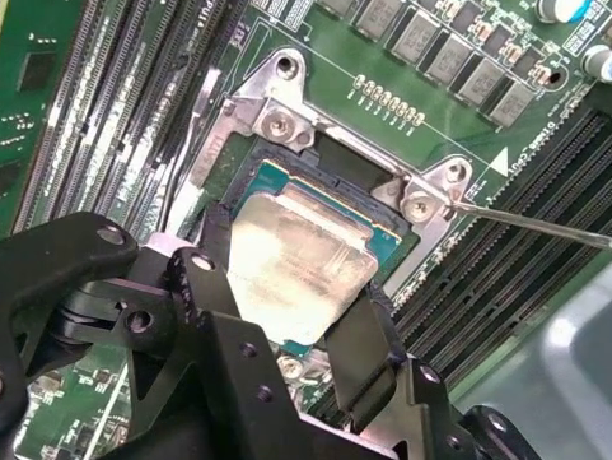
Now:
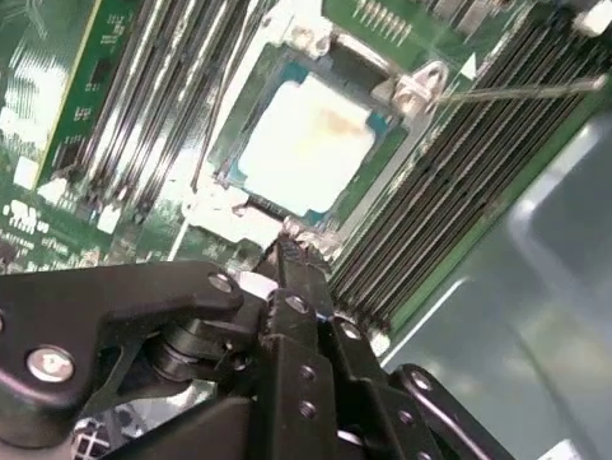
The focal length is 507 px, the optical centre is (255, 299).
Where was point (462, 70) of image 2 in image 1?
[492, 165]
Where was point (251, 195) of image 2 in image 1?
hidden
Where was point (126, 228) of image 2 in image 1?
hidden
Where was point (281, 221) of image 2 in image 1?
hidden
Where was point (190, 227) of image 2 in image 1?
hidden
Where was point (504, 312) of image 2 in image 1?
out of view
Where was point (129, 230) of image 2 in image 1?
hidden
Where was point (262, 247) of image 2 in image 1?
hidden
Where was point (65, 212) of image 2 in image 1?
out of view
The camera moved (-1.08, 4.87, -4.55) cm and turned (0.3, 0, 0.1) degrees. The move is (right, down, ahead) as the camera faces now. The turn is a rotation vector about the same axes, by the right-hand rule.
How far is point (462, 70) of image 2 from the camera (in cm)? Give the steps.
Same point in image 1: (492, 165)
Lens distortion: small
With the camera's turn undone = (492, 165) rotated by (-0.3, 0, -0.1) degrees = (491, 167)
Shift in y = 167 - 70 = 97 px
Pixels from centre = 167 - 299 = -132 px
Depth = (focal length × move down - pixels from centre × move ahead) / shift = (507 × 4.87 - (-132) × (-4.55)) / 97 = (2469.09 - 600.6) / 97 = 1868.49 / 97 = 19.3 cm
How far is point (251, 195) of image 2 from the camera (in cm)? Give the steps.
Same point in image 1: hidden, so can't triangulate
Depth by eye ≈ 21.1 cm
